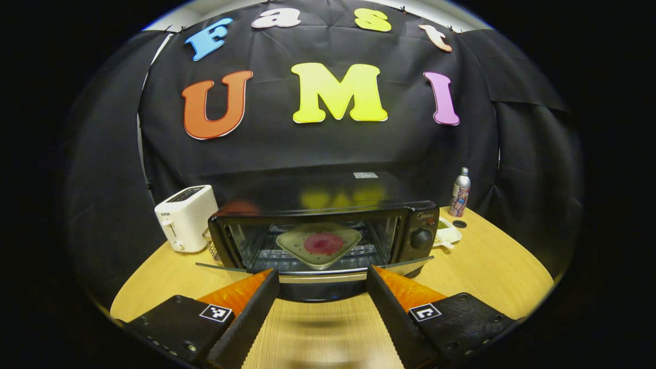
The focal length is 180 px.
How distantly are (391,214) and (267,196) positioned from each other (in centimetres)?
16.8

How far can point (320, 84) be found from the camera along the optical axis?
0.496m

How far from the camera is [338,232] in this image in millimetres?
339

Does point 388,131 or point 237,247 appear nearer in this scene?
point 237,247

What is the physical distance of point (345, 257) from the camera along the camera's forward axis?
0.921 feet

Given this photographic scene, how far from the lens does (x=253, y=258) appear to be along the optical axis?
0.265 meters

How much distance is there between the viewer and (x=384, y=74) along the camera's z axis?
507 millimetres

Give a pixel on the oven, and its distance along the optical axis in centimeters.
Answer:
(326, 236), 33.0 centimeters

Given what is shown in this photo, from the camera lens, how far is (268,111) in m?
0.494

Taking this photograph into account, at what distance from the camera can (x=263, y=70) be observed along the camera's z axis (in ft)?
1.539

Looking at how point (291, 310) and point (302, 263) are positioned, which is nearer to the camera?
point (291, 310)

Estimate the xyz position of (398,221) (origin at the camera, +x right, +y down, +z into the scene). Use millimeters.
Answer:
(85, 49, 202)

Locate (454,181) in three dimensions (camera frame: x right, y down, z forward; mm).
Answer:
(532, -25, 625)

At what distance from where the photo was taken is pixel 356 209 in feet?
0.627

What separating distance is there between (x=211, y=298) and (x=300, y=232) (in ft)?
0.892

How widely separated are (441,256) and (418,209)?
0.236 m

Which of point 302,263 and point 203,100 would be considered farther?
point 203,100

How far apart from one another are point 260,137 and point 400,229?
0.477 meters
